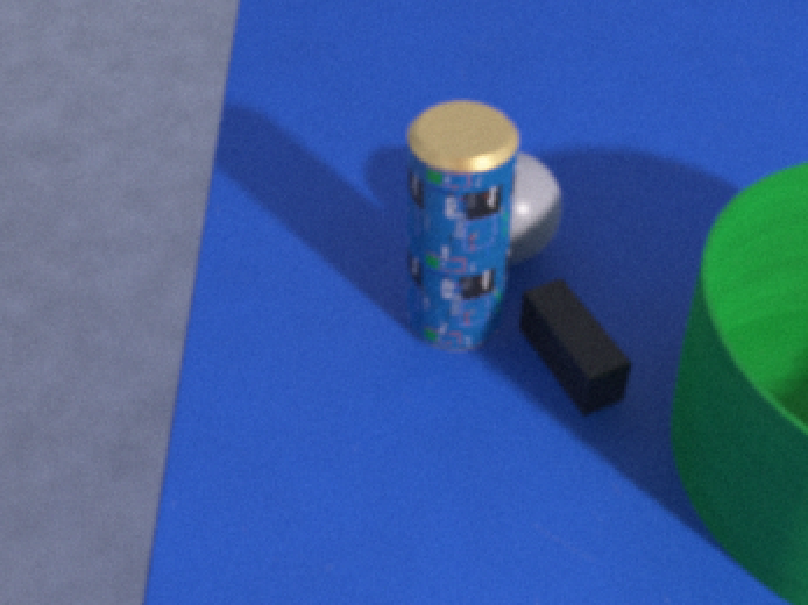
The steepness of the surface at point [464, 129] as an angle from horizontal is 0 degrees.
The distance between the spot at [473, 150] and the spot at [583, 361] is 12 cm.
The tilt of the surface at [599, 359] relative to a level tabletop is 1 degree.
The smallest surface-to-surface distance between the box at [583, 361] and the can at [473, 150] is 1 cm.
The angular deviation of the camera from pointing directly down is 43 degrees.
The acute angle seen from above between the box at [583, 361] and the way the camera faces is 25 degrees.
